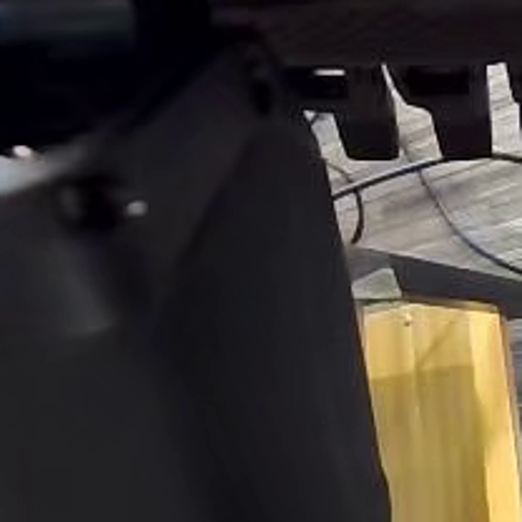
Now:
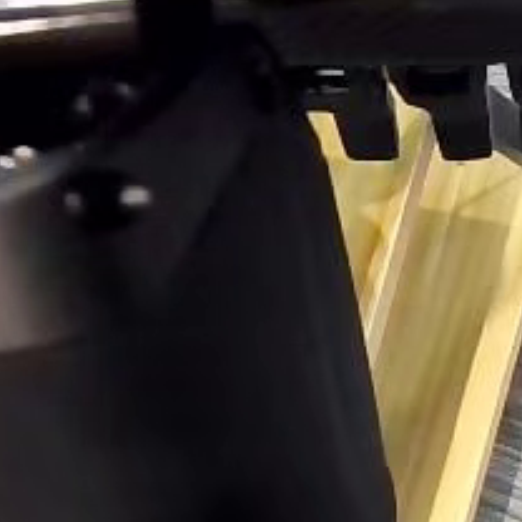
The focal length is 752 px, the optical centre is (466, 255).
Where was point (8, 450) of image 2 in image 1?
on the gripper
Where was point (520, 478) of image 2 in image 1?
out of view
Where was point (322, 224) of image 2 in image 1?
on the gripper
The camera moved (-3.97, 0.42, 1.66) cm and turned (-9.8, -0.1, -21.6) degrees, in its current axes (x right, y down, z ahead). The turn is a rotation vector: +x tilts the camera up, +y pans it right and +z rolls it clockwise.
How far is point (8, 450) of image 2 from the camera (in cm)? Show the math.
In image 1: it moves with the camera, so can't triangulate
Depth by eye ≈ 4.6 cm
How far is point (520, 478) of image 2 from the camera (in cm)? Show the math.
In image 1: out of view, so can't triangulate
Depth by eye ≈ 64.8 cm
